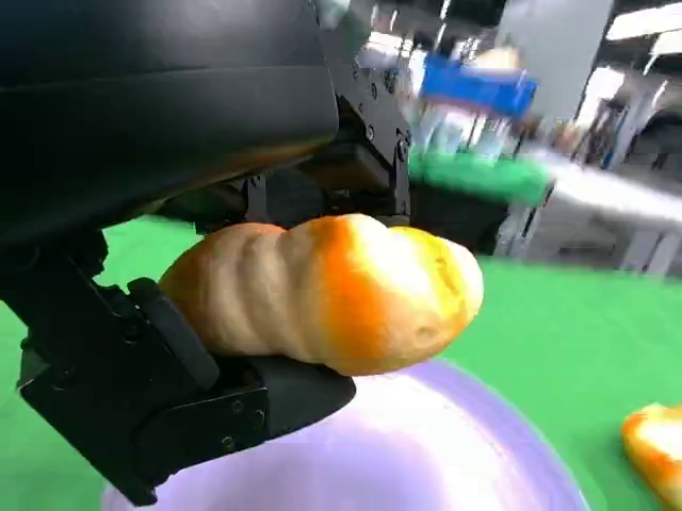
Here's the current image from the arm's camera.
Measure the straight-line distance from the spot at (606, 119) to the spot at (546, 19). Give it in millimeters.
2974 millimeters
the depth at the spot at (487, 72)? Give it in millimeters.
824 millimeters
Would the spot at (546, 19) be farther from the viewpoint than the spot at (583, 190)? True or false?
True
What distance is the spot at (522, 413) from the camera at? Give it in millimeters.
269 millimeters
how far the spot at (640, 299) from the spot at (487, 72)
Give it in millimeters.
525 millimeters
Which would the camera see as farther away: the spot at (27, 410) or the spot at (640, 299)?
The spot at (640, 299)
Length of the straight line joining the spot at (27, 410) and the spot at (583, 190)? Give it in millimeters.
1045 millimeters
